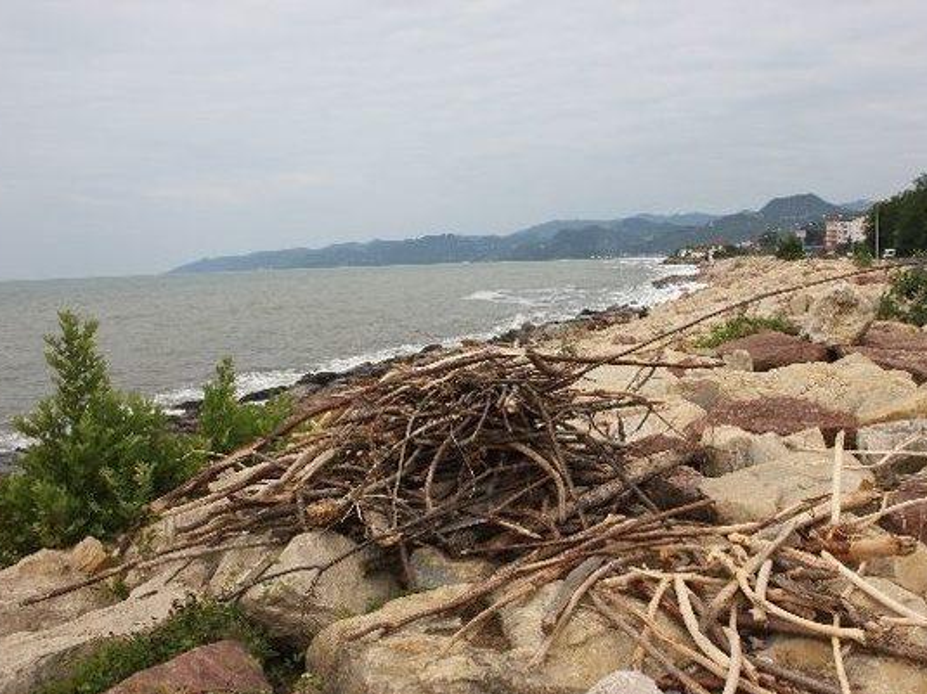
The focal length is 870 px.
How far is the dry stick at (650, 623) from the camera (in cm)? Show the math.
Opposite edges: (662, 579), (639, 669)
True size ≈ 38.8 cm
Size in the image = √((662 - 639)² + (669 - 579)²) = 93 px
Depth = focal length · true size / size in the image = 870 · 38.8 / 93 = 363.0 cm
